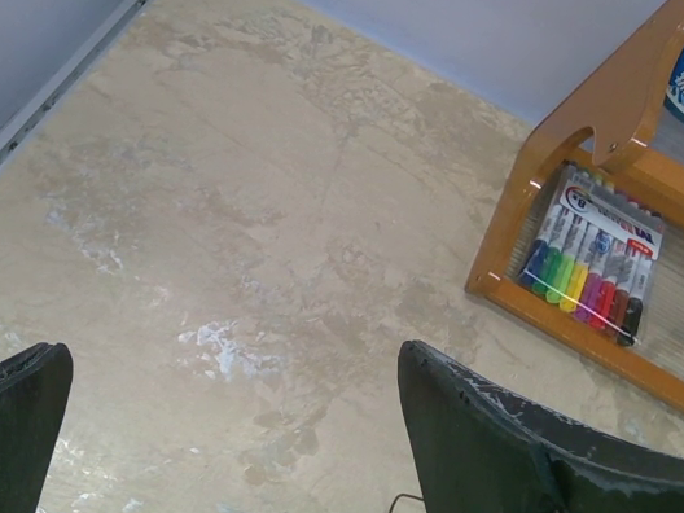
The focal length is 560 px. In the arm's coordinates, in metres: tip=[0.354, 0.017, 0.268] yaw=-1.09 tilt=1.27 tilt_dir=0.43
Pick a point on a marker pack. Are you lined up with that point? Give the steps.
Marker pack: pixel (593, 251)
Spot straight below the gripper: (184, 454)
Offset right in the picture ≈ 0.321 m
Offset up in the picture ≈ 0.160 m
Picture right, in the arm's axes = (cos(yaw), sin(yaw)) = (cos(-1.09), sin(-1.09)) = (0.462, -0.887)
Picture up, in the arm's axes = (-sin(yaw), cos(yaw)) = (0.887, 0.462)
Move = offset right * picture right + offset up * picture up = 0.321 * (0.462, -0.887) + 0.160 * (0.887, 0.462) = (0.290, -0.211) m
Target = tip + move = (0.354, 0.017) + (0.290, -0.211) = (0.644, -0.194) m
Length of the move = sqrt(0.290^2 + (-0.211)^2) = 0.359 m
Lined up (within 0.02 m)? 0.359 >= 0.02, so no
